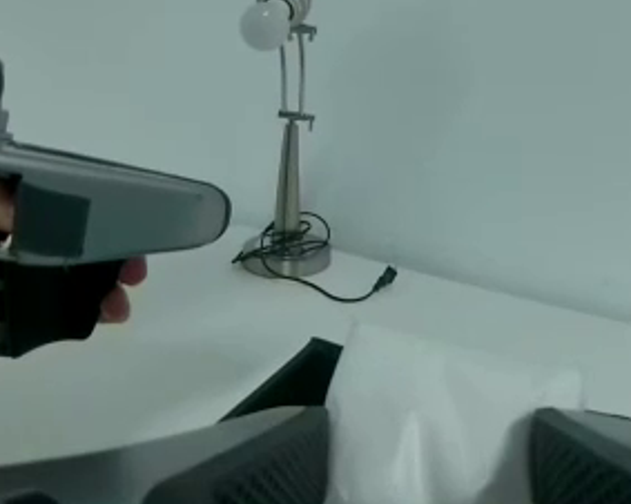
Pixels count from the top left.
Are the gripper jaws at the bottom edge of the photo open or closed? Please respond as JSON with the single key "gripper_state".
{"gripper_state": "open"}

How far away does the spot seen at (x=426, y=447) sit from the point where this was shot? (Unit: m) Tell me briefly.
Approximately 0.086 m.

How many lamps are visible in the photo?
One lamp.

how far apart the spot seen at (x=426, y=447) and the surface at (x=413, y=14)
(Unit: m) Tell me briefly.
Roughly 0.617 m.

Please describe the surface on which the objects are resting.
The objects are resting on a plain, white surface beside a pale wall.

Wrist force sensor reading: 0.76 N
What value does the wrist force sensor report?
The wrist force sensor reports 0.76 N.

